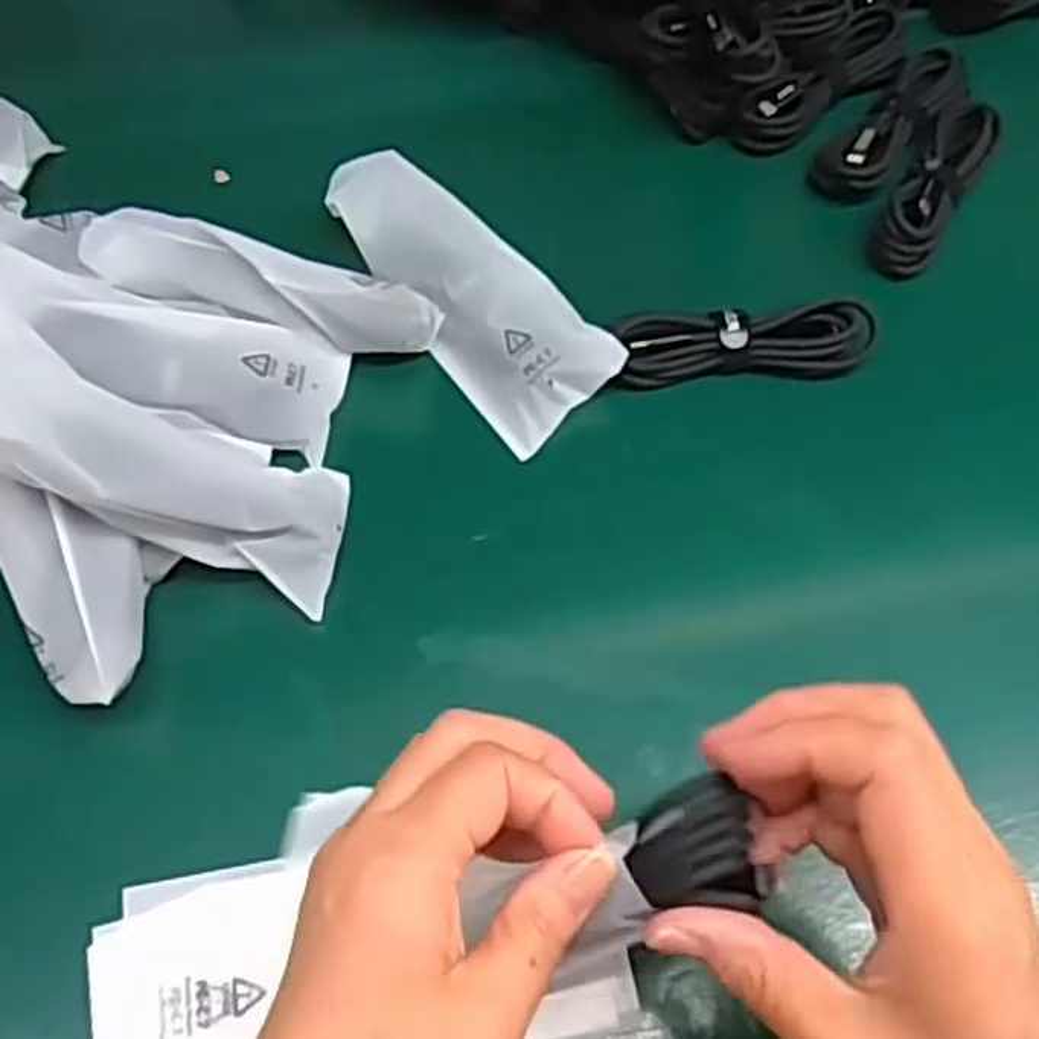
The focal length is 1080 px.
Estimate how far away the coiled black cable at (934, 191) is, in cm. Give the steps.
Edge pixels: (984, 102), (883, 276)
True span ≈ 9.3 cm
Span in the image = √((984 − 883)² + (276 − 102)²) = 201 px
Depth = focal length × true span / span in the image = 1080 × 9.3 / 201 = 50.0 cm
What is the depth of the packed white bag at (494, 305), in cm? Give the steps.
Edge pixels: (340, 164), (579, 407)
True span ≈ 14.6 cm
Span in the image = √((579 − 340)² + (407 − 164)²) = 341 px
Depth = focal length × true span / span in the image = 1080 × 14.6 / 341 = 46.2 cm
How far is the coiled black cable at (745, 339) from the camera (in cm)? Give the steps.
Edge pixels: (623, 346), (876, 331)
True span ≈ 10.8 cm
Span in the image = √((876 − 623)² + (346 − 331)²) = 253 px
Depth = focal length × true span / span in the image = 1080 × 10.8 / 253 = 46.1 cm
